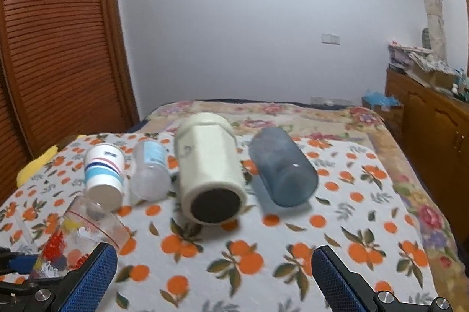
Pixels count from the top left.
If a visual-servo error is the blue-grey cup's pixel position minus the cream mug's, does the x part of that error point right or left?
right
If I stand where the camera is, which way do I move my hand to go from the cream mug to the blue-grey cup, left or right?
right
